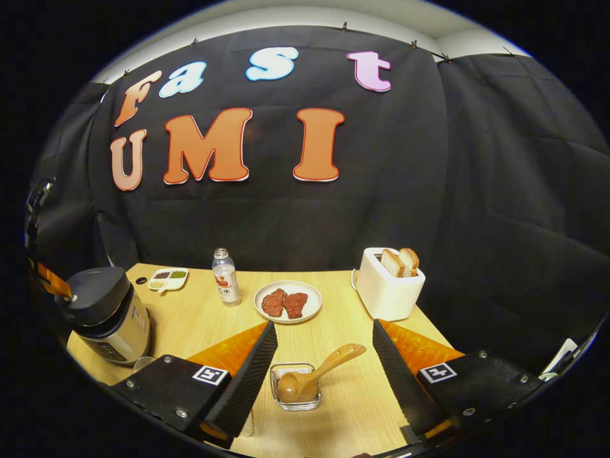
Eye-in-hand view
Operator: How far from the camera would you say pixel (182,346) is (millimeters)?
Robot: 350 mm from the camera.
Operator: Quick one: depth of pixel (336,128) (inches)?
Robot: It's 24.1 in away.
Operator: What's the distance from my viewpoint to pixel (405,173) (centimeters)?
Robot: Somewhere near 67.1 cm.
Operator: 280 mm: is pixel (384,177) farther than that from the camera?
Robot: yes
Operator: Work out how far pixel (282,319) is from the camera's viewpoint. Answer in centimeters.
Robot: Approximately 46.3 cm.
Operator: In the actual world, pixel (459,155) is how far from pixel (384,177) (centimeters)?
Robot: Approximately 36.3 cm.
